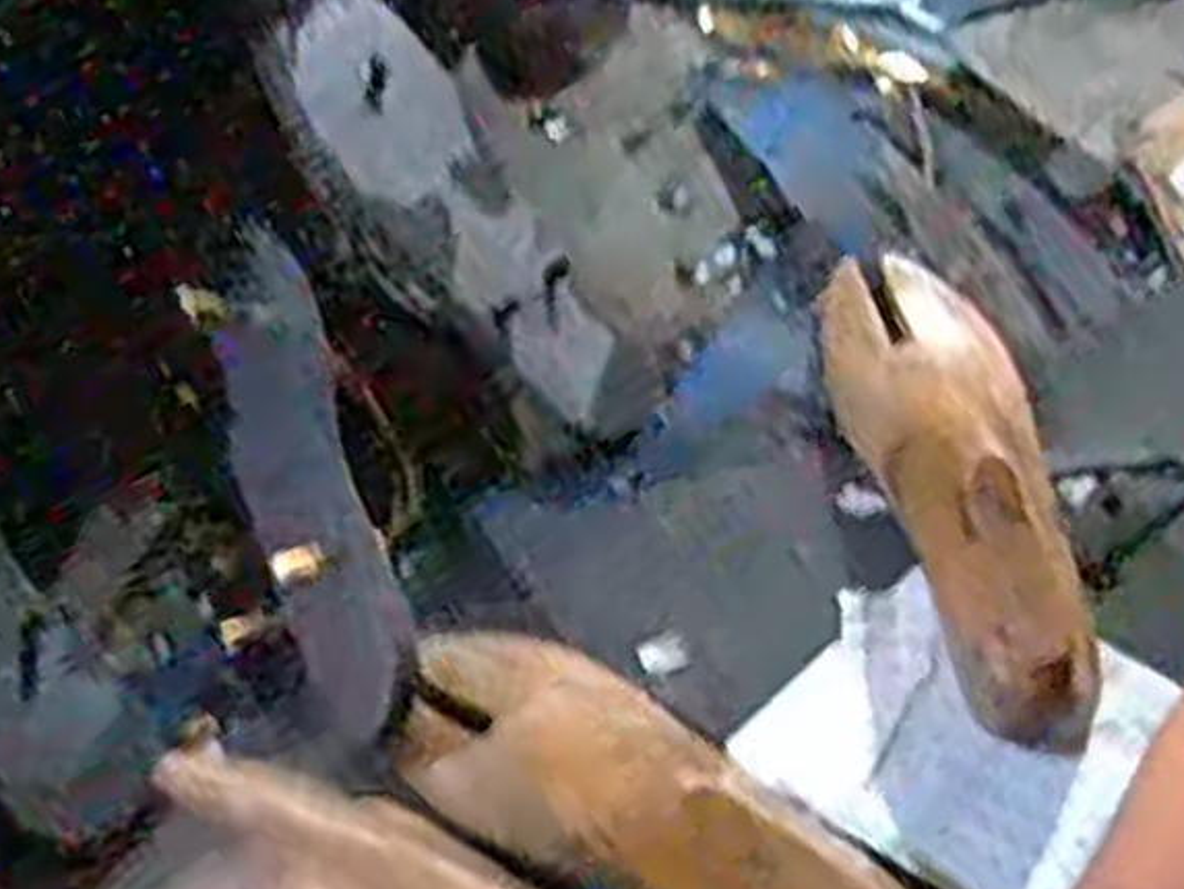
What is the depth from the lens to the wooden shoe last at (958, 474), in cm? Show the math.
Edge pixels: (853, 259), (1080, 746)
Physical size across the view ≈ 21.8 cm
Apparent size = √((1080 - 853)² + (746 - 259)²) = 537 px
Focal length ≈ 1600 px
Depth = focal length × physical size / apparent size = 1600 × 21.8 / 537 = 65.0 cm
